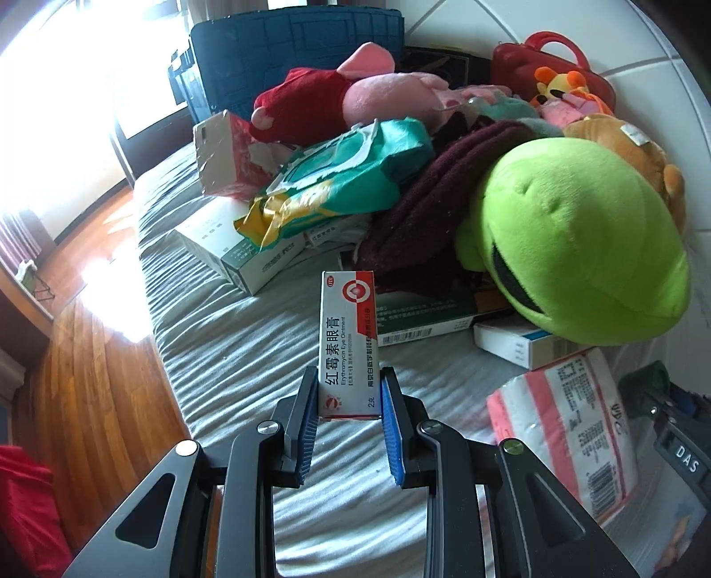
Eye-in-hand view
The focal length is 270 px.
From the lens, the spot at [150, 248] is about 302 millimetres away.
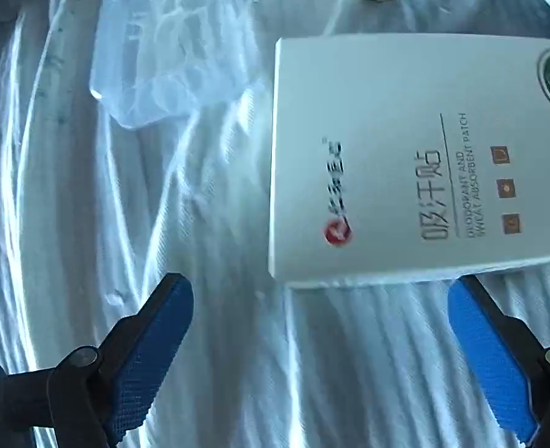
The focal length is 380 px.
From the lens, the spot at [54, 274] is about 151 millimetres away.
